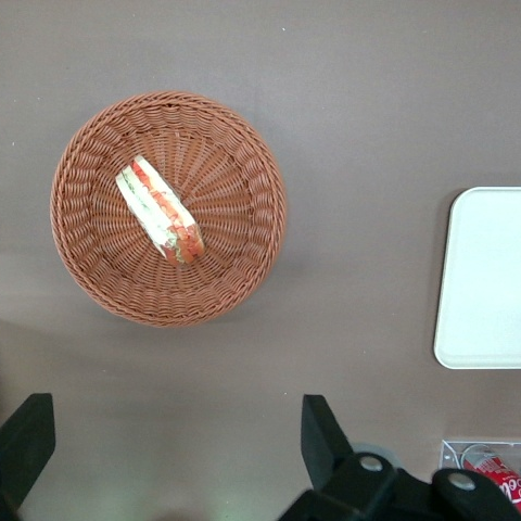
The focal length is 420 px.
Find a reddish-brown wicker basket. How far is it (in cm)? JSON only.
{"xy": [96, 277], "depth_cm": 55.7}
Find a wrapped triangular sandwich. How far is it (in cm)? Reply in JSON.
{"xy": [157, 210], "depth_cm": 47.5}
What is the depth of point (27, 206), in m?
0.578
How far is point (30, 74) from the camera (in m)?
0.541
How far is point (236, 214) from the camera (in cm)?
56.6
